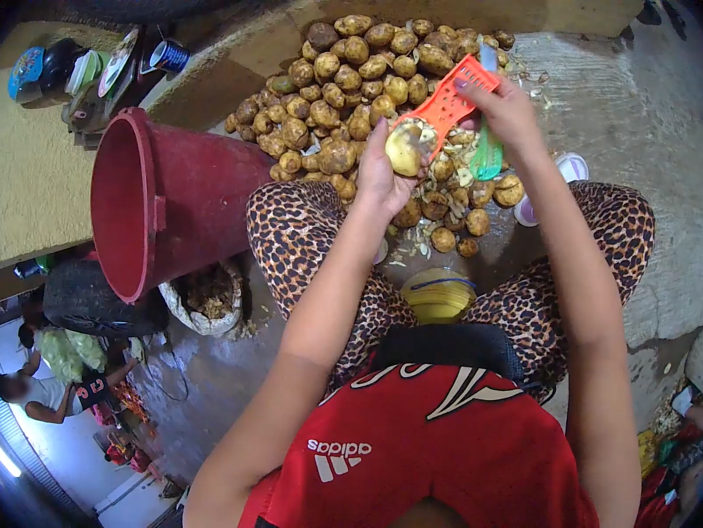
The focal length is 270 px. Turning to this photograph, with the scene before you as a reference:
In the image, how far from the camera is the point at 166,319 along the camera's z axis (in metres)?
1.23

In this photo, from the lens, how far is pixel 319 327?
31.8 centimetres

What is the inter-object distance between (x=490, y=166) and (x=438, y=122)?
7.4 centimetres

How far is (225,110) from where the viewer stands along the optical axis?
2.632 feet

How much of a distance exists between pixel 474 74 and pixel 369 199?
19.0 cm

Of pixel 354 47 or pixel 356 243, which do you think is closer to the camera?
pixel 356 243

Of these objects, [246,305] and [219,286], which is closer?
[219,286]

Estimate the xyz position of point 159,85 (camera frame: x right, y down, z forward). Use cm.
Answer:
(-56.6, -51.9, 51.4)

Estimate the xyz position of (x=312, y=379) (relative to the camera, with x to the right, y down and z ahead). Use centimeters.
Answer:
(-4.7, 13.7, 30.0)

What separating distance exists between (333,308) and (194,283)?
87.0 centimetres

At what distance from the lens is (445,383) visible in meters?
0.23

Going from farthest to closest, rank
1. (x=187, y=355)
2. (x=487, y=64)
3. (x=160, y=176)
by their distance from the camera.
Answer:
(x=187, y=355) → (x=160, y=176) → (x=487, y=64)

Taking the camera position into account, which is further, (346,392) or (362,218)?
(362,218)

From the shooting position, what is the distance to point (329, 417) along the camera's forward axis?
0.728ft

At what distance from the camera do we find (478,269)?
70.7cm

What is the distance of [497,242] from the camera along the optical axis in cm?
67.8

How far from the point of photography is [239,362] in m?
1.13

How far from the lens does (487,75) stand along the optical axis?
0.21 meters

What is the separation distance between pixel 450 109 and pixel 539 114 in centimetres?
53.0

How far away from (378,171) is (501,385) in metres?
0.26

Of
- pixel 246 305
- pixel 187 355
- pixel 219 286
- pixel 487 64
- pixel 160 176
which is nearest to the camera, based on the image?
pixel 487 64

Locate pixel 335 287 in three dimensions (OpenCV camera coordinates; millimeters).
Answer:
(-20, 28, 322)

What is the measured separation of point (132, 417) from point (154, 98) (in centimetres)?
289.7
